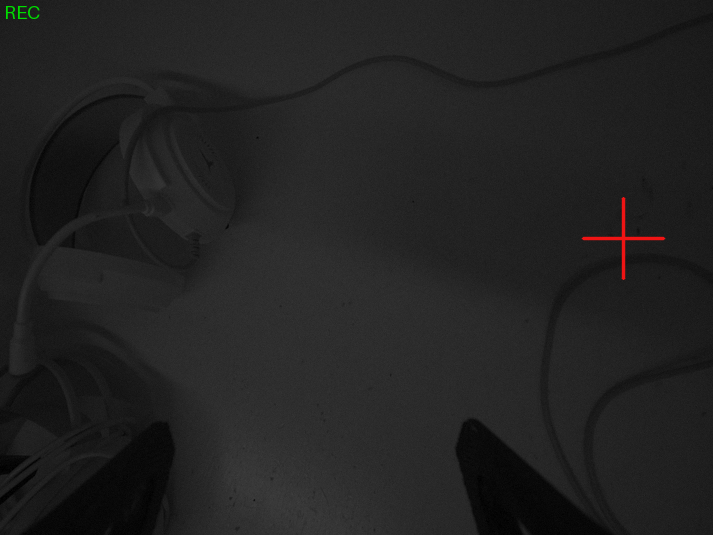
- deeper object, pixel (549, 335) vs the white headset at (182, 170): pixel (549, 335)
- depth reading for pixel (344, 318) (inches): 9.6
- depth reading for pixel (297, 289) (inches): 9.9
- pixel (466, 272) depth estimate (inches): 9.6
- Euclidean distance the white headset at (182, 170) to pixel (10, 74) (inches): 14.9
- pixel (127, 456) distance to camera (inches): 2.6
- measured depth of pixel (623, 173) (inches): 9.8
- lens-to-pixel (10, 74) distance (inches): 12.5
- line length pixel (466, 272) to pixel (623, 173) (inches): 5.1
